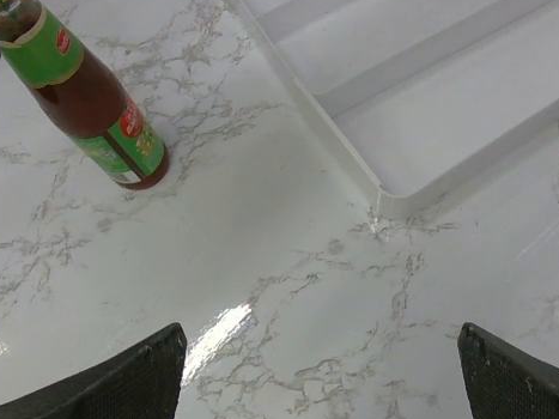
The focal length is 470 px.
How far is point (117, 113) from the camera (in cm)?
31.9
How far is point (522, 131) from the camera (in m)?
0.35
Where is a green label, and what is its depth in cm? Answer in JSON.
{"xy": [47, 54], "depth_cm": 26.3}
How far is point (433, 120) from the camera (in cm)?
39.1
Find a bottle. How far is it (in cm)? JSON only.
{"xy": [84, 99], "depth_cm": 29.6}
